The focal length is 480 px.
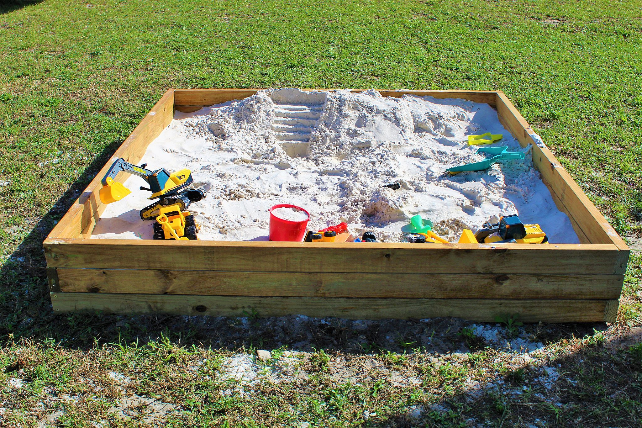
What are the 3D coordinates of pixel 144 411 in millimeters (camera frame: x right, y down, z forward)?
(-703, 784, 1922)

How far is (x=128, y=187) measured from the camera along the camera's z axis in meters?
3.21

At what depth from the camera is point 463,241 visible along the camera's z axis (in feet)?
8.16

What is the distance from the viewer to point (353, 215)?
2914 millimetres

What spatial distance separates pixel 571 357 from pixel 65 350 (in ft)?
7.47

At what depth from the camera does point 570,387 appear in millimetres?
2004

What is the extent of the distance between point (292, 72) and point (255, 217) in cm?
338

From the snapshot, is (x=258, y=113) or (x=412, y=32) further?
(x=412, y=32)

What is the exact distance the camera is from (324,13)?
8.15 metres

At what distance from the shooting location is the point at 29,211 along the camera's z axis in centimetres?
335

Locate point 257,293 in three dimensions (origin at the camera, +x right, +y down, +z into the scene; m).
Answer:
(-0.31, 0.38, 2.33)

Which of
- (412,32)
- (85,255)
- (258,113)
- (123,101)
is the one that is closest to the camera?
(85,255)

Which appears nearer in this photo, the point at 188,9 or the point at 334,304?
the point at 334,304

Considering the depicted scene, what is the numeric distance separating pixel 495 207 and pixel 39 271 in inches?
106

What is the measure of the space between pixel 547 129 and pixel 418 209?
7.57 feet

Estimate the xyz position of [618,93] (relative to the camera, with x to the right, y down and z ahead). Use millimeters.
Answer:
(3243, -1310, 5262)

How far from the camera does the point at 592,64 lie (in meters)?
6.14

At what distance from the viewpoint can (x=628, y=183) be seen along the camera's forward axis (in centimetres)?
363

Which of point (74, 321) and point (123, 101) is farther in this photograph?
point (123, 101)

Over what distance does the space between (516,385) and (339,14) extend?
7334 millimetres

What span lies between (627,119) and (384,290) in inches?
149

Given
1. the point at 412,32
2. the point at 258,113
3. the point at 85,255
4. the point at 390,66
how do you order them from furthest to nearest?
the point at 412,32
the point at 390,66
the point at 258,113
the point at 85,255

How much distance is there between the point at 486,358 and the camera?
2162mm
